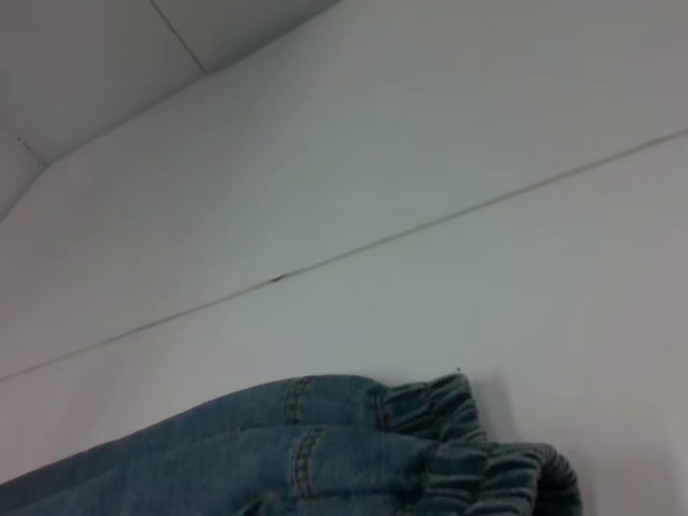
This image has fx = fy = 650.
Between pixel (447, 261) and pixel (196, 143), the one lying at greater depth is pixel (196, 143).
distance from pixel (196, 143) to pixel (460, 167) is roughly 470 mm
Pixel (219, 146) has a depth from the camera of 761 mm.
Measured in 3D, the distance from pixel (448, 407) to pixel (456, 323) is 67 mm.
